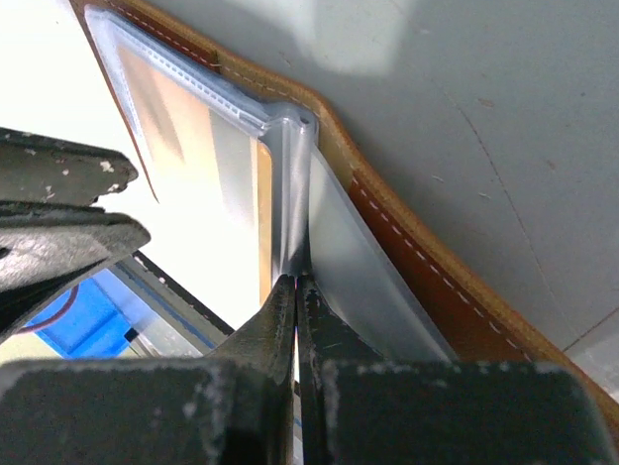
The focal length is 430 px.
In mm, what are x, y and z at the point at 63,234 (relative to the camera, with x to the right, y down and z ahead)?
(-67, 1, 113)

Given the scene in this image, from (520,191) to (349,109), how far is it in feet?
0.116

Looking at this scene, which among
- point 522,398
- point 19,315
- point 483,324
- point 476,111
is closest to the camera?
point 522,398

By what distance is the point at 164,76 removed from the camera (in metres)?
0.100

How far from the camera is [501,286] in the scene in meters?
0.091

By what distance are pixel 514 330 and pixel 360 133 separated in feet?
0.165

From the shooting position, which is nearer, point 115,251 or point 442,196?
point 442,196

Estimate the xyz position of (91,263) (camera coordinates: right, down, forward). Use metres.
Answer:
(-0.067, 0.009, 0.128)

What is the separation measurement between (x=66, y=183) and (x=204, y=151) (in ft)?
0.184

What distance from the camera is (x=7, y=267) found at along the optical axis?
0.113 meters

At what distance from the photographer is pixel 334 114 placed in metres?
0.086

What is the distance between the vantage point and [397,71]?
73 millimetres

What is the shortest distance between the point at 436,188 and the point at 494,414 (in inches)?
2.28

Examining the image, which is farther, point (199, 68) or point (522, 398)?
point (199, 68)

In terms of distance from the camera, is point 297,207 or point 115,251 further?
point 115,251

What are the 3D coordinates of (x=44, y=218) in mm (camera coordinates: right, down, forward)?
(-69, -4, 108)

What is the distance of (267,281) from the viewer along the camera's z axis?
0.460 ft

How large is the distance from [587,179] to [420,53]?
3.2 cm

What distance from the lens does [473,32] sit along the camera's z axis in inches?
2.39

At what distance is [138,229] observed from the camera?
125mm

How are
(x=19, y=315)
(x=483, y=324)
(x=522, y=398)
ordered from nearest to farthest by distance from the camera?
1. (x=522, y=398)
2. (x=483, y=324)
3. (x=19, y=315)

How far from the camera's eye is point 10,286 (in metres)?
0.120

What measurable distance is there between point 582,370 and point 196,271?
0.593ft
